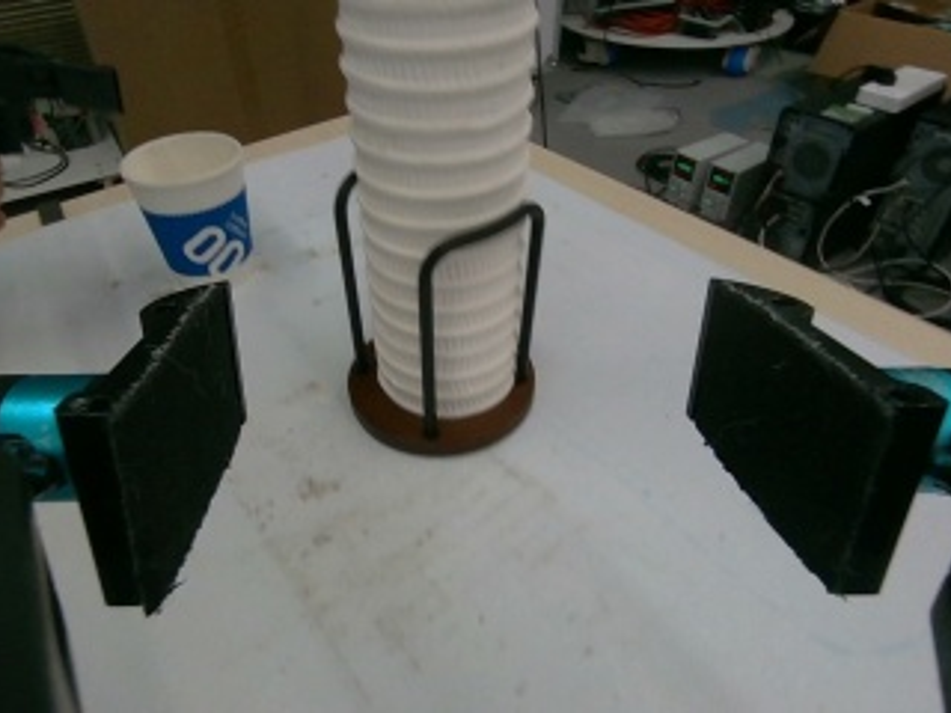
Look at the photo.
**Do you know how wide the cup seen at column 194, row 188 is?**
6.8 cm

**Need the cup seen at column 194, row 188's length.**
10.0 cm

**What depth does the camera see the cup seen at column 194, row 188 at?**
40.2 cm

